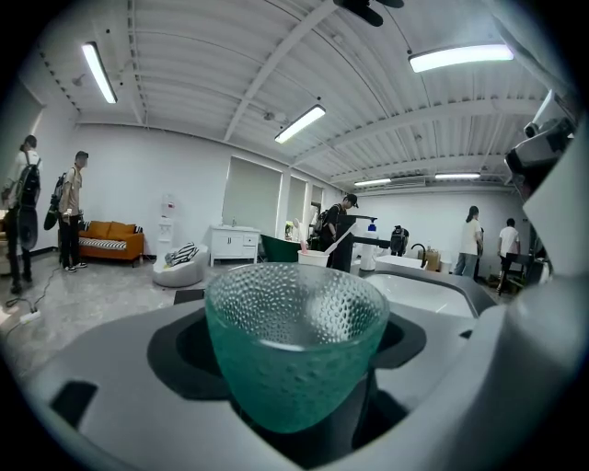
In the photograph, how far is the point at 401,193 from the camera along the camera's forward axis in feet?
13.027

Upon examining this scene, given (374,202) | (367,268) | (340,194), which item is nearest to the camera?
(367,268)

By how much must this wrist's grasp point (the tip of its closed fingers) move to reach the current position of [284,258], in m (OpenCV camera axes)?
(-0.223, 0.540, 3.065)

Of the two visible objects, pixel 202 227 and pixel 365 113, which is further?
pixel 202 227

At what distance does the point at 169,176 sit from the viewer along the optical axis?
2.112 m

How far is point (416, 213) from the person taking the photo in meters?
3.597

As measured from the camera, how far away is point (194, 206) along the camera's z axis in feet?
8.207

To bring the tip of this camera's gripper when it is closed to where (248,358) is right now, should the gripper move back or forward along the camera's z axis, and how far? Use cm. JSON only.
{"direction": "back", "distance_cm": 5.7}

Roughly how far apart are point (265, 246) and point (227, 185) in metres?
1.686

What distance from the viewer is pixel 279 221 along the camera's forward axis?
3.871 metres

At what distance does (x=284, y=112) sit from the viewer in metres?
1.941

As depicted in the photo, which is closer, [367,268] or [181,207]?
[367,268]

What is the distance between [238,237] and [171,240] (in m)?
1.267

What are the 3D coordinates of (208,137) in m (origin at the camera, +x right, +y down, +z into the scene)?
(-1.802, -2.022, 2.317)

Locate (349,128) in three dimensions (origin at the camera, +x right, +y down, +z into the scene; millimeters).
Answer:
(1034, -1977, 2152)

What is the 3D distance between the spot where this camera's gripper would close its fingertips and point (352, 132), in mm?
3107

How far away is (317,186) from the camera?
4.773m

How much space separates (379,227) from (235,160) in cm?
510.9

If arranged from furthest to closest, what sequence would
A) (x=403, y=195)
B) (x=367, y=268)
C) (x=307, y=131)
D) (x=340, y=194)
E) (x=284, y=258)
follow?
(x=340, y=194)
(x=403, y=195)
(x=284, y=258)
(x=307, y=131)
(x=367, y=268)

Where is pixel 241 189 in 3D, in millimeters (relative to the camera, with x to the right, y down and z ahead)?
(-1271, -1075, 3172)

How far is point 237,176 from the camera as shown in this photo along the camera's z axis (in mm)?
3078

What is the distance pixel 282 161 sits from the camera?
3491 mm

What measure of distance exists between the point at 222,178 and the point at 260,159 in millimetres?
1166

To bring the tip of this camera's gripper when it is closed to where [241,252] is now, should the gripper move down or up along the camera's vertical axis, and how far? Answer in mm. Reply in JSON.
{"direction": "down", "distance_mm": 338}

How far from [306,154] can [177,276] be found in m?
3.604

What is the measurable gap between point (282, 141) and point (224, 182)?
157.9 centimetres

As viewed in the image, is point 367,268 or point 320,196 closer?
point 367,268
